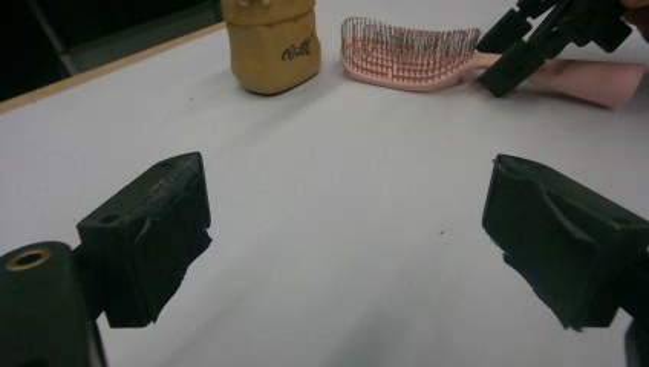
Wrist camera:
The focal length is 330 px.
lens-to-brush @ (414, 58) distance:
28.1 cm
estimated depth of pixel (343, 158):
22.2 cm
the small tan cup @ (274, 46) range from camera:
26.7 cm
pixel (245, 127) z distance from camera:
26.2 cm
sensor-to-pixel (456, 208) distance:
18.1 cm
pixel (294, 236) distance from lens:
17.7 cm
